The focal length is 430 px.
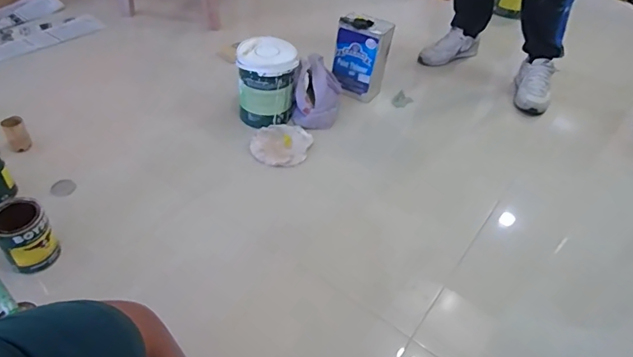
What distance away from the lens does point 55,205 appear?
99.0cm

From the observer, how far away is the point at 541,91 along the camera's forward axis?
1503mm

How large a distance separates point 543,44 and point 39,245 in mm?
1577

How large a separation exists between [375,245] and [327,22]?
1.719 metres

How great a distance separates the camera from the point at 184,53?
1.879 meters

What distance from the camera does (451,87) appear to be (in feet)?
5.821

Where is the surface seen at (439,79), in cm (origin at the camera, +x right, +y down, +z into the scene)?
(47.2, -38.6, 175.8)

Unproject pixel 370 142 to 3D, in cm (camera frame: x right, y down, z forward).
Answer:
(16.9, -11.7, 143.1)

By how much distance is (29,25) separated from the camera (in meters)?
1.639

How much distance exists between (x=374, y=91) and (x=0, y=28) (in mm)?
1493

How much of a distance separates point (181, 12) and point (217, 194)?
1192 mm

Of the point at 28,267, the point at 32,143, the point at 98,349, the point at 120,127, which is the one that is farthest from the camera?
the point at 120,127

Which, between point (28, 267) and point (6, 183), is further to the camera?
point (6, 183)

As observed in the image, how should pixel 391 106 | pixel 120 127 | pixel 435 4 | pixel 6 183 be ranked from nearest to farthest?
pixel 6 183, pixel 120 127, pixel 391 106, pixel 435 4

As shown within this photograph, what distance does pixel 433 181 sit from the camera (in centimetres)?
151.6

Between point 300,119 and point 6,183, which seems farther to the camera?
point 300,119

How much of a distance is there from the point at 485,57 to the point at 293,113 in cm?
84.3

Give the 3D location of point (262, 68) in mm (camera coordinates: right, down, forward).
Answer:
(-151, -303, 1182)

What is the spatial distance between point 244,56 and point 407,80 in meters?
0.789

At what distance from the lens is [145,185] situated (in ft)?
3.692

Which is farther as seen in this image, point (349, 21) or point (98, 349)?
point (349, 21)

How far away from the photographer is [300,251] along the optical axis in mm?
893

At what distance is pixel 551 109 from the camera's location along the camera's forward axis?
2.644m
